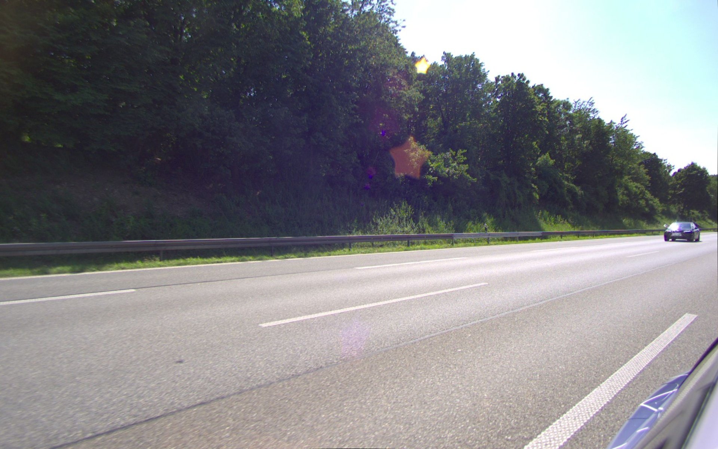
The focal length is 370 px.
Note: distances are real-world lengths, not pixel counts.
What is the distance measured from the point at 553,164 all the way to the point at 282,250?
44642 millimetres

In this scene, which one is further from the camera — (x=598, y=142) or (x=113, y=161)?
(x=598, y=142)

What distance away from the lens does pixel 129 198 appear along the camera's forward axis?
1662 centimetres

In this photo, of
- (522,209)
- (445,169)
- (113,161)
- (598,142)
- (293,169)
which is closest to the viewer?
(113,161)

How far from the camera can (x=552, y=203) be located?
46.6m

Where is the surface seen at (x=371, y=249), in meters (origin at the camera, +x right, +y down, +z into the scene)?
(0.82, 1.35, 17.80)

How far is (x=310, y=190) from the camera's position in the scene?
24.5 meters

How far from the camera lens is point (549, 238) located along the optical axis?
29.6 m

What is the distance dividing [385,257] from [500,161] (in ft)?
111

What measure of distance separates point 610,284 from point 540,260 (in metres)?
5.12

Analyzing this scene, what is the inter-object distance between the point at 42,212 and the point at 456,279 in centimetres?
1452

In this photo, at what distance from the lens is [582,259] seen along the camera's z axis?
14.5 m

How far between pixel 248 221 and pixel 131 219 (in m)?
5.13

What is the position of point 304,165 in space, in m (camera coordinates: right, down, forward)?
(-3.29, -3.50, 24.53)

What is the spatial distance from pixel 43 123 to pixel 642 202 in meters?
83.0

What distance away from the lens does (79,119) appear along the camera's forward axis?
1625 centimetres

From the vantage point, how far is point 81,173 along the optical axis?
16608 millimetres

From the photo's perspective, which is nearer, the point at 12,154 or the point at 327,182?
the point at 12,154

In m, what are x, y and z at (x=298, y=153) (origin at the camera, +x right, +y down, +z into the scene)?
(-3.55, -4.11, 23.63)

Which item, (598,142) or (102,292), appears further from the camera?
(598,142)

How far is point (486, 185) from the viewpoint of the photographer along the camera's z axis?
3633cm

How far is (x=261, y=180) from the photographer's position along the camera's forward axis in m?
23.1

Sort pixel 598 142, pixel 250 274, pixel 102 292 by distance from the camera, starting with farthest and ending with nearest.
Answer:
1. pixel 598 142
2. pixel 250 274
3. pixel 102 292
